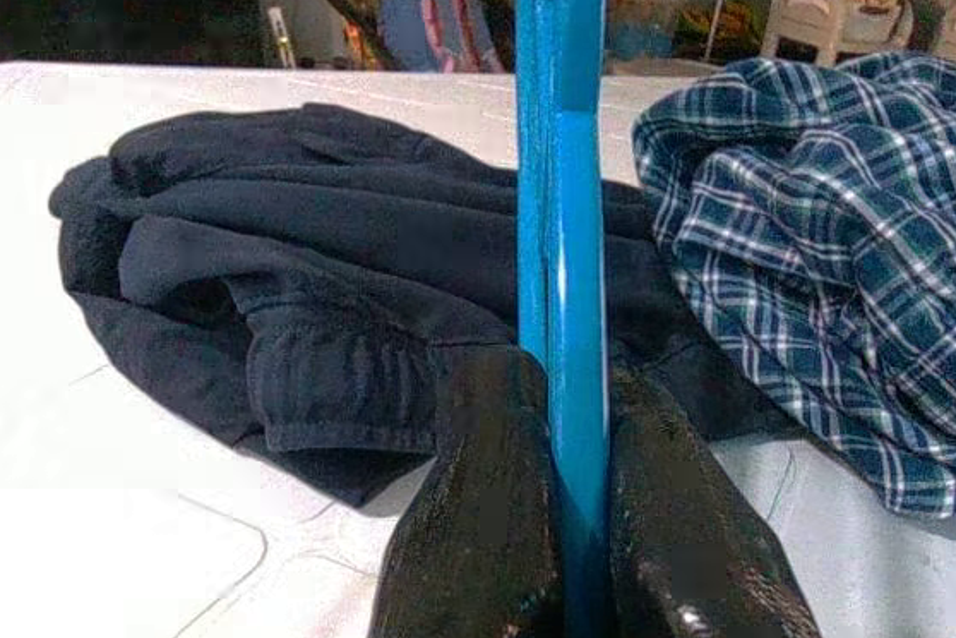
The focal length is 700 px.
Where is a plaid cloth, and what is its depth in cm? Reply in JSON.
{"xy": [855, 215], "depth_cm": 21.2}
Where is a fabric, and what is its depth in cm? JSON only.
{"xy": [288, 273], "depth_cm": 21.4}
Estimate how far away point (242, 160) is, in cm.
28.5
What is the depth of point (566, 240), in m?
0.081
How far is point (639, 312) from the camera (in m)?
0.250
